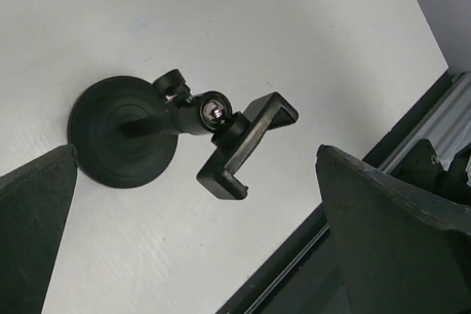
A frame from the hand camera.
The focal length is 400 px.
[INFO] the clamp located at (245,142) offset left or right of the gripper: right by 1.1 inches
[INFO] the clamp located at (245,142) offset from the fingertips along pointing direction: 2.3 inches
